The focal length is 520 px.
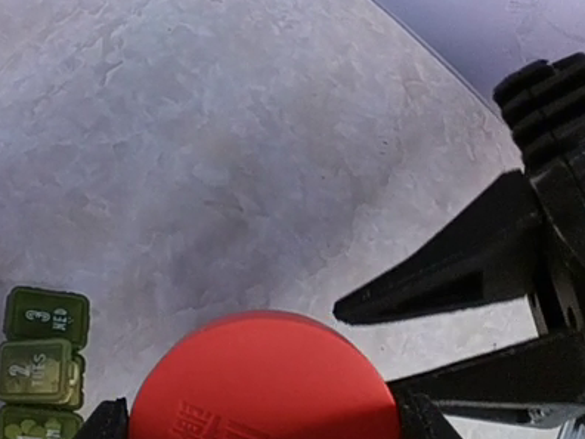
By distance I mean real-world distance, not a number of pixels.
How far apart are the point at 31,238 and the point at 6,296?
37mm

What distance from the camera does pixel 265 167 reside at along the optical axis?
36.0cm

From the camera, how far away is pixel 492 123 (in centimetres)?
51.4

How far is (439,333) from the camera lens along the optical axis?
14.07 inches

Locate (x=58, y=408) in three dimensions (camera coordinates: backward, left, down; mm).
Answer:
(-214, 105, 89)

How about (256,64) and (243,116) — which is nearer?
(243,116)

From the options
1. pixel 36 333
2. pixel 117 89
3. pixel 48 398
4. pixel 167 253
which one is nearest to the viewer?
pixel 48 398

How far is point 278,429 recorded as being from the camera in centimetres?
8.8

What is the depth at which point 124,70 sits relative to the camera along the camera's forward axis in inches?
13.63

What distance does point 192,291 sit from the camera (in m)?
0.296

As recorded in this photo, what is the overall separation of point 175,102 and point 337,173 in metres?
0.129

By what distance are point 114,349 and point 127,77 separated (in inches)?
7.46

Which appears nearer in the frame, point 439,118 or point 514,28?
point 439,118

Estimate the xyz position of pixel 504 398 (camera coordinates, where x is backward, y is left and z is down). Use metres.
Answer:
(-0.136, -0.060, 0.052)

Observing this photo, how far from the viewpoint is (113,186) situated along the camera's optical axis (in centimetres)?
30.3

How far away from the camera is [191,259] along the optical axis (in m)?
0.304

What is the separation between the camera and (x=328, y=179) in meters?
0.378

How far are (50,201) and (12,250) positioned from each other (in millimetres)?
38

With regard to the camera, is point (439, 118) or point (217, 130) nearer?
point (217, 130)

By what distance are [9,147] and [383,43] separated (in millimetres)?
365

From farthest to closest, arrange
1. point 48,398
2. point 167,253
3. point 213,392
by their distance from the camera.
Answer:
point 167,253, point 48,398, point 213,392

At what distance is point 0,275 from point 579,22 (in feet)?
1.905

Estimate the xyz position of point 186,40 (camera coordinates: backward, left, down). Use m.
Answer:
(-0.385, 0.082, -0.139)
